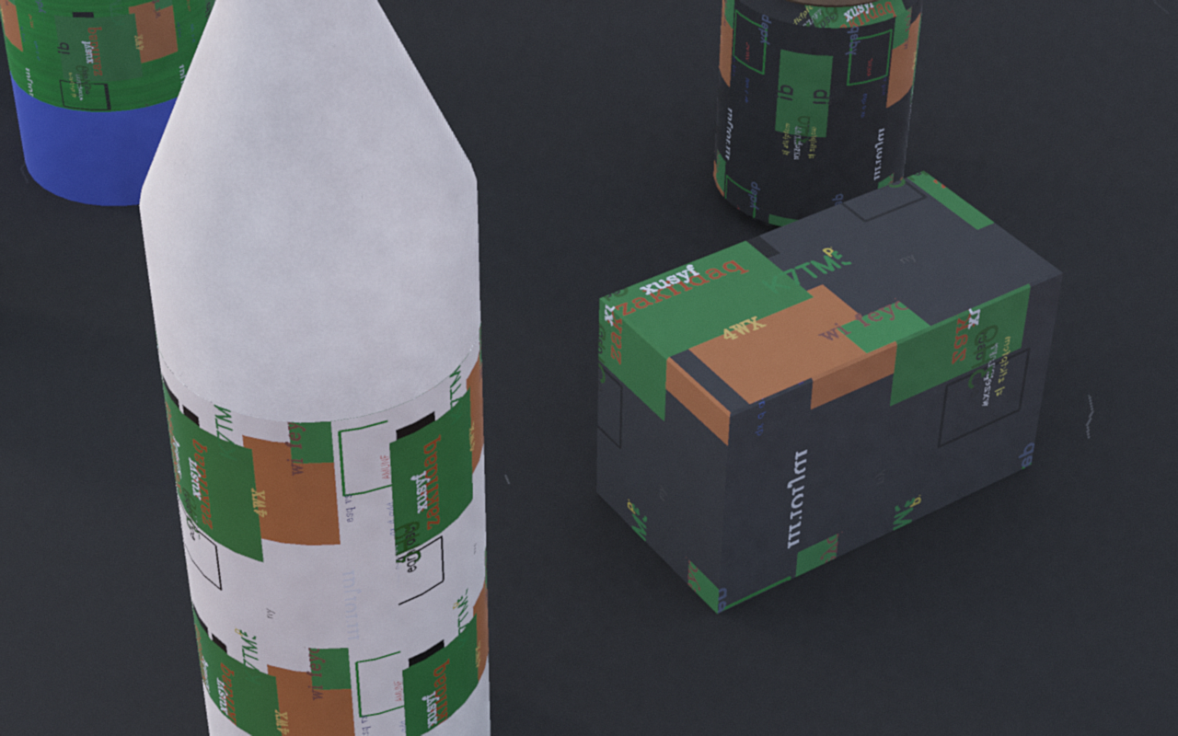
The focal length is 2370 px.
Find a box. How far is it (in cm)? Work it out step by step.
Location: (821, 385)
Edges: (596, 485), (1056, 268)
Span in pixels = √((1056 - 596)² + (485 - 268)²) = 509 px
True span ≈ 15.3 cm
Depth = focal length · true span / span in pixels = 2370 · 15.3 / 509 = 71.2 cm
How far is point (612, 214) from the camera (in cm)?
85.3
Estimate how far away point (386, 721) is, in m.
0.593
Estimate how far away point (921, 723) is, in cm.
66.2
